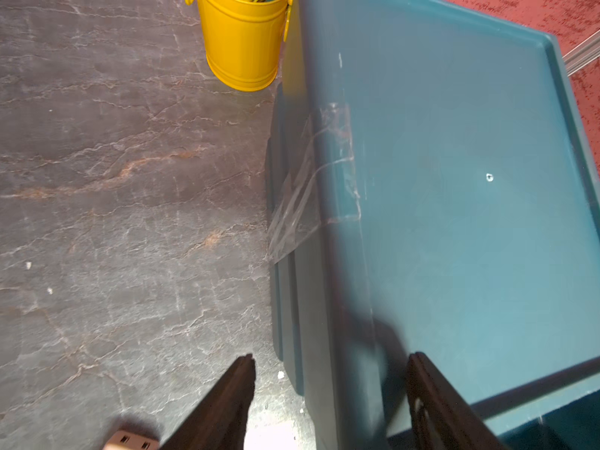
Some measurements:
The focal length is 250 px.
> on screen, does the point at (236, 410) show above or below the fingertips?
Below.
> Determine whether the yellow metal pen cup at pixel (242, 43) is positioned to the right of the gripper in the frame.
No.
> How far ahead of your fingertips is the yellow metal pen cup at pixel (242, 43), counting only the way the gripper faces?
Approximately 26.4 centimeters.
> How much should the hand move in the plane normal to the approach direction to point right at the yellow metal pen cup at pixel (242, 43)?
Left 9.4 centimeters, up 12.7 centimeters.
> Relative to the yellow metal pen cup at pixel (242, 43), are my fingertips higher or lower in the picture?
Lower.
